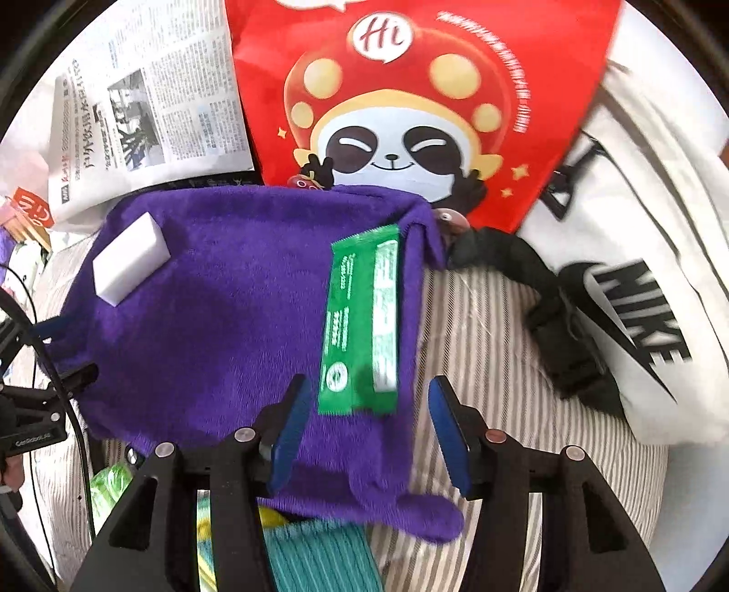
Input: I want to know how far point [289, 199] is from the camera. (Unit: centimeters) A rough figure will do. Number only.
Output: 20
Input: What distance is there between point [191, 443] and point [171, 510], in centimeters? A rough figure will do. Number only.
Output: 13
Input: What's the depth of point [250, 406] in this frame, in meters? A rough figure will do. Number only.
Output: 0.16
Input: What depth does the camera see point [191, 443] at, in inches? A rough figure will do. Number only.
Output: 6
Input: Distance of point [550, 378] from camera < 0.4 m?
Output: Yes.
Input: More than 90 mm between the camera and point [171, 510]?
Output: No.
